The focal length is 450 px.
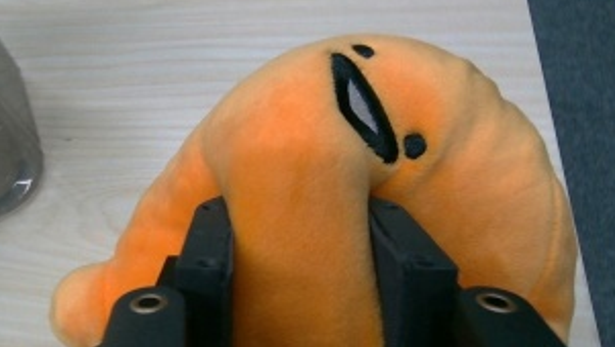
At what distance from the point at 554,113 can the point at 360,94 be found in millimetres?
1061

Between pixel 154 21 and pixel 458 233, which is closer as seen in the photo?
pixel 458 233

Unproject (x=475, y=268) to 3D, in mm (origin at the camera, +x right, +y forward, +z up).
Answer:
(37, 104, -22)

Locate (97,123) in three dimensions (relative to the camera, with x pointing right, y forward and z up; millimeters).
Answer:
(-121, 246, 29)

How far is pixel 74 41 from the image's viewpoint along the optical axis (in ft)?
0.942

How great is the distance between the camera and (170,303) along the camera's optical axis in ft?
0.218

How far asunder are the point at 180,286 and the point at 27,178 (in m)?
0.205

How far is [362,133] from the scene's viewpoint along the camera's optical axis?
9.8 centimetres

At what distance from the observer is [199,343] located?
7.3 centimetres

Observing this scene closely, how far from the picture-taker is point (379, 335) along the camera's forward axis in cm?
8.4

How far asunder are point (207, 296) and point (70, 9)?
31.3 cm

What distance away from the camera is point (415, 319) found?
77 mm

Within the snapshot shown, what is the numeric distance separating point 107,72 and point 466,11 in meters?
0.217

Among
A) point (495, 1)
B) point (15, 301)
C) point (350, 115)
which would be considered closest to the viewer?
point (350, 115)

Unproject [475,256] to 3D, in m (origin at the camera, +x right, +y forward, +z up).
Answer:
(0.037, 0.104, -0.019)

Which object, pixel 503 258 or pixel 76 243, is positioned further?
pixel 76 243

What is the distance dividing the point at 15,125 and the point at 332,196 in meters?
0.192

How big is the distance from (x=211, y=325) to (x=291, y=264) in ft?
0.064

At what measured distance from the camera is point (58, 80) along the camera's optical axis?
26.8cm

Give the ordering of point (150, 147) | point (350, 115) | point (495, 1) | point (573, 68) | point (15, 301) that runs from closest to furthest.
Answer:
point (350, 115) → point (15, 301) → point (150, 147) → point (495, 1) → point (573, 68)

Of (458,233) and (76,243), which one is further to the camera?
(76,243)

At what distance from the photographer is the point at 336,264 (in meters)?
0.085

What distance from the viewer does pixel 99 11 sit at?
0.303 m
